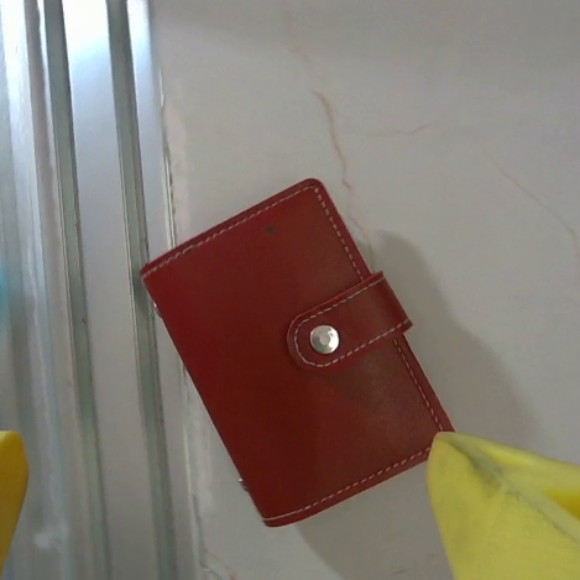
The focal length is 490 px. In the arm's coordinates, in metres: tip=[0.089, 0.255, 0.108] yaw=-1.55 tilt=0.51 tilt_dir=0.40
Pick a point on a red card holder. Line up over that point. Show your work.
Red card holder: at (287, 332)
Where the gripper would land: (270, 381)
Error right in the picture ≈ 0.005 m
Error up in the picture ≈ 0.017 m
Picture right, in the arm's axes = (cos(yaw), sin(yaw)) = (cos(-1.55), sin(-1.55)) = (0.021, -1.000)
Picture up, in the arm's axes = (-sin(yaw), cos(yaw)) = (1.000, 0.021)
Move = error right * picture right + error up * picture up = 0.005 * (0.021, -1.000) + 0.017 * (1.000, 0.021) = (0.017, -0.005) m
New position = tip + move = (0.089, 0.255) + (0.017, -0.005) = (0.106, 0.250) m
Distance to move = sqrt(0.017^2 + (-0.005)^2) = 0.018 m
Already lined up (within 0.02 m)? 0.018 < 0.02, so yes
